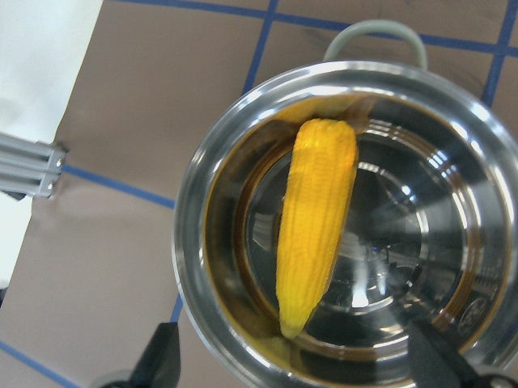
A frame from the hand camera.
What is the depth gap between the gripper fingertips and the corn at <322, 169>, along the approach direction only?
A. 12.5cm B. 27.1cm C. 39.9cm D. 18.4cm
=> A
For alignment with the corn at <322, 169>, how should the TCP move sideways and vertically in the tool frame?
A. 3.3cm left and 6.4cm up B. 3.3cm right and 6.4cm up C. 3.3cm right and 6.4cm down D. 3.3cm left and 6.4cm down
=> B
